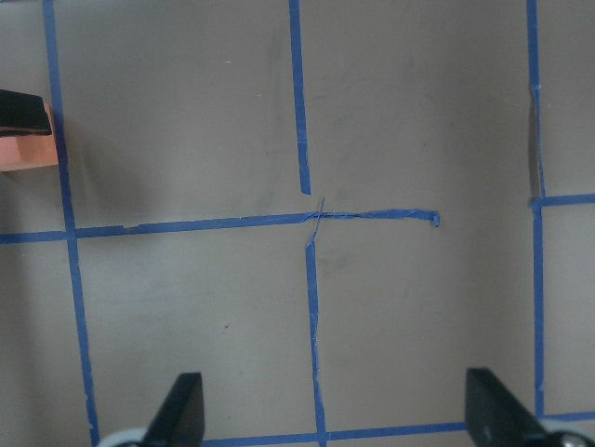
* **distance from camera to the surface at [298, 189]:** 44.1 cm
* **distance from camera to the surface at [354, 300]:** 45.4 cm
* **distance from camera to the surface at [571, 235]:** 44.9 cm
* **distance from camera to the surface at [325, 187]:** 44.1 cm
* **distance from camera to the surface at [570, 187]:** 44.3 cm
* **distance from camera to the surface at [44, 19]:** 42.2 cm
